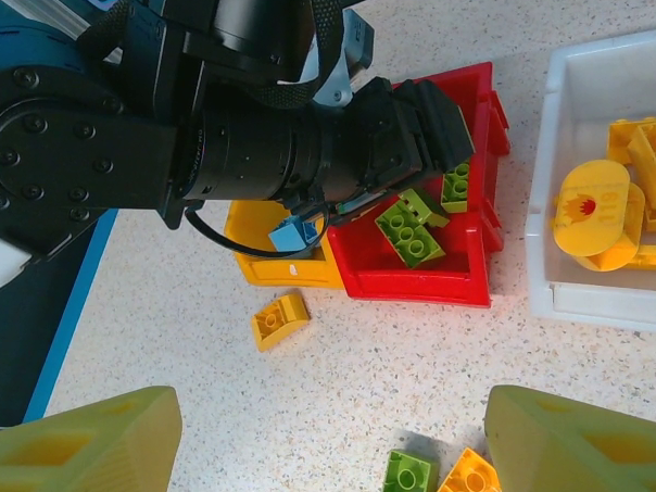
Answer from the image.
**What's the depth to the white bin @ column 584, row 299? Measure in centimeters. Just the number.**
26.4

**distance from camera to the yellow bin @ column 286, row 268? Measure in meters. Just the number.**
0.408

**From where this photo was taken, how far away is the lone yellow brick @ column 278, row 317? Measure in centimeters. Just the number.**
42.6

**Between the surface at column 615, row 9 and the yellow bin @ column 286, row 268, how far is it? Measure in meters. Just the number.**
0.369

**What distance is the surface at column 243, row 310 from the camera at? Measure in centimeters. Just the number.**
47.6

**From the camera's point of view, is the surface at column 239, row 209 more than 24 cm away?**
Yes.

